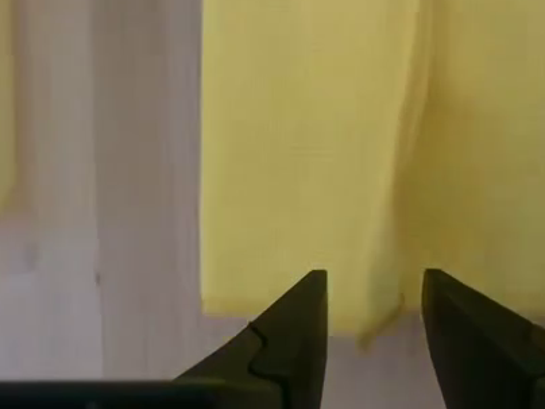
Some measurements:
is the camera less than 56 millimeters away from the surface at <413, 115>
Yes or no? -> No
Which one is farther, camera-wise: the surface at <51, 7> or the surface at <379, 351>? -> The surface at <51, 7>
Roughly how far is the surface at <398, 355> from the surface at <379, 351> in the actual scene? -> 6 millimeters
